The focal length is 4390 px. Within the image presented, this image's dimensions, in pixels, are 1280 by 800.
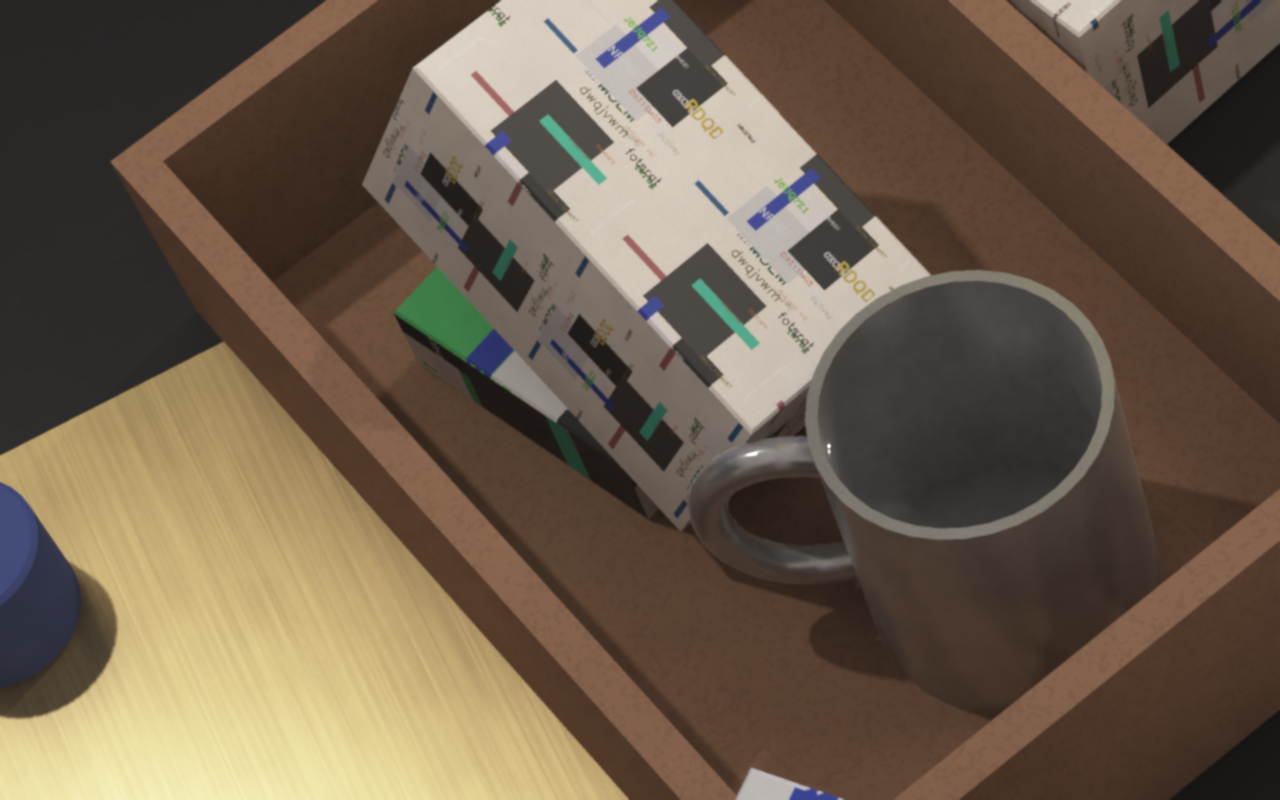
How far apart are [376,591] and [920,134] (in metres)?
0.194

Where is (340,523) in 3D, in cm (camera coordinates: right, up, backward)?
(-8.0, -3.3, -117.7)

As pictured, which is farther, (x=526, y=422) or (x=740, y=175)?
(x=526, y=422)

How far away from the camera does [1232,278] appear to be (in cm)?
108.0

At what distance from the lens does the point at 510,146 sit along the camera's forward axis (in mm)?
1073

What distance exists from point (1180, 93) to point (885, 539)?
196mm

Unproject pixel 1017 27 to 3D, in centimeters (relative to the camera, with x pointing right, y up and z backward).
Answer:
(9.6, 9.5, -111.9)

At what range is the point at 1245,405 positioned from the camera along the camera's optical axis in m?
1.131

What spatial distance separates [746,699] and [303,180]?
0.198 meters

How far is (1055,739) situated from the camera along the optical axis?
102.2cm

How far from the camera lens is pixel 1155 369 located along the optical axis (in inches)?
44.97

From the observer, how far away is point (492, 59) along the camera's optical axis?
108.1 cm

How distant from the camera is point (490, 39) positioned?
1.083 meters

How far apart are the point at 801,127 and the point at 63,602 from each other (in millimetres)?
239

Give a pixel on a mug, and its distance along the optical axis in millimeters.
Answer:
(960, 450), 1125 millimeters

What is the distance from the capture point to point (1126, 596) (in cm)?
108.0

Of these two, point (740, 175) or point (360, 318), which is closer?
point (740, 175)
